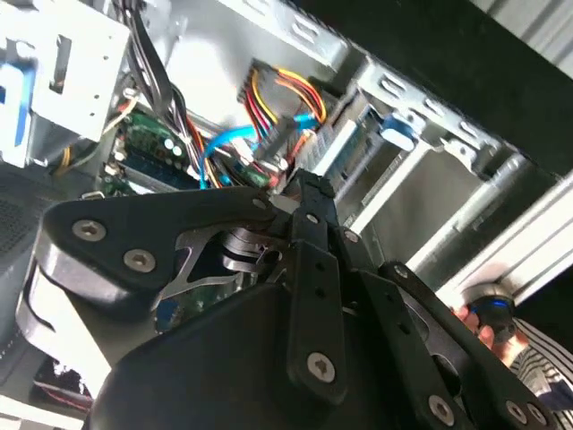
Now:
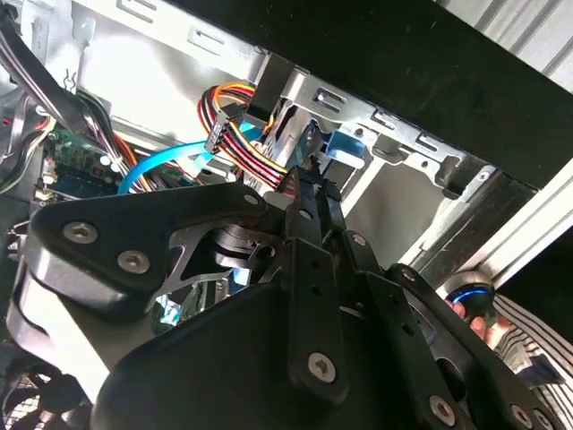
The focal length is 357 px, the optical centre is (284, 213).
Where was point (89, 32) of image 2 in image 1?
[180, 29]
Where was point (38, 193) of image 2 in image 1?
[107, 167]
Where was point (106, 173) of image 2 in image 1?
[168, 155]
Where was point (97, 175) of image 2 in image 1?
[159, 156]
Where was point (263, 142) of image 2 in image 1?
[317, 132]
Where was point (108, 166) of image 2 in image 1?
[171, 149]
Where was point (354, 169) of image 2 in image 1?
[400, 152]
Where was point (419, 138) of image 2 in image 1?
[462, 125]
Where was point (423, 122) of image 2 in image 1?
[466, 109]
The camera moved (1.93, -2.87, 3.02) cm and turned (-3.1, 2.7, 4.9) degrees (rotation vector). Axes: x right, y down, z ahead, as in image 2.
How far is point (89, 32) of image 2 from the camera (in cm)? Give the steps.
Match in image 1: (180, 29)
Lens distortion: small
Without the rotation = (180, 29) rotated by (3.1, -2.7, -4.9) degrees = (141, 11)
Disparity in x = 141 - 89 = 52 px
Pixels from centre = 141 - 284 = -143 px
Depth = (focal length * move right - pixels from centre * move ahead) / disparity = (357 * 1.93 - (-143) * 3.02) / 52 = (689.01 - (-431.86)) / 52 = 1120.87 / 52 = 21.6 cm
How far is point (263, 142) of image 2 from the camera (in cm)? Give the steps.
Match in image 1: (317, 132)
Lens distortion: small
Without the rotation = (317, 132) rotated by (3.1, -2.7, -4.9) degrees = (293, 110)
Disparity in y = 110 - 142 = -32 px
Pixels from centre = 110 - 213 = -103 px
Depth = (focal length * move down - pixels from centre * move ahead) / disparity = (357 * (-2.87) - (-103) * 3.02) / (-32) = (-1024.59 - (-311.06)) / (-32) = -713.53 / (-32) = 22.3 cm
